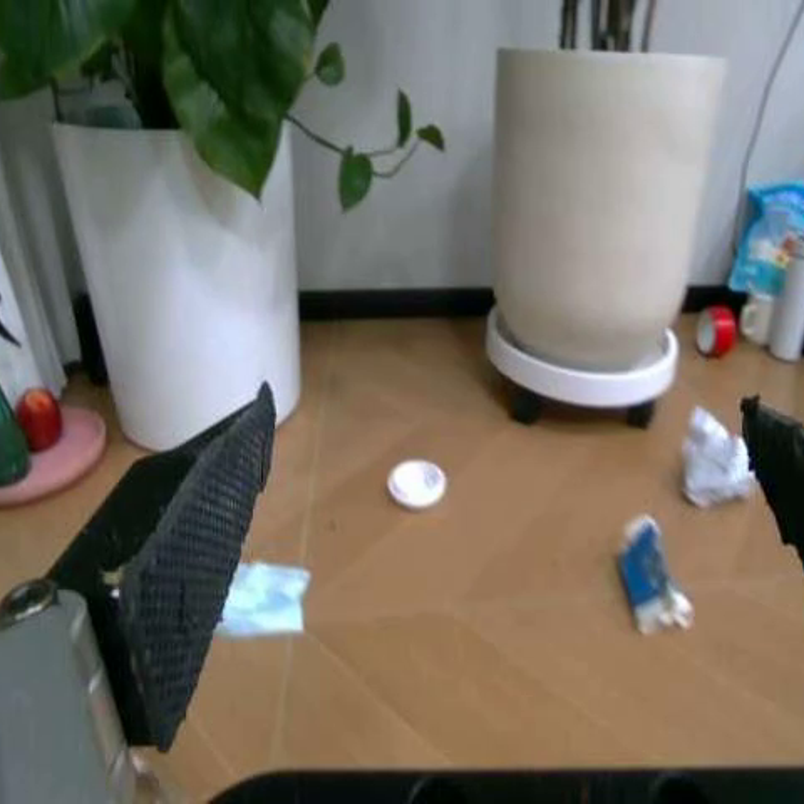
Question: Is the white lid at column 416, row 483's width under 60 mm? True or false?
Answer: false

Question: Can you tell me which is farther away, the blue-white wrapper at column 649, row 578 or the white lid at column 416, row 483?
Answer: white lid

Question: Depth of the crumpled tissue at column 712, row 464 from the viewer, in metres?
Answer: 0.91

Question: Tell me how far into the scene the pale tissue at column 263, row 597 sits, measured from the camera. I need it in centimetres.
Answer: 75

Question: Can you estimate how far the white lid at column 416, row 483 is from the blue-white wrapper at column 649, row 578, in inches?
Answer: 15

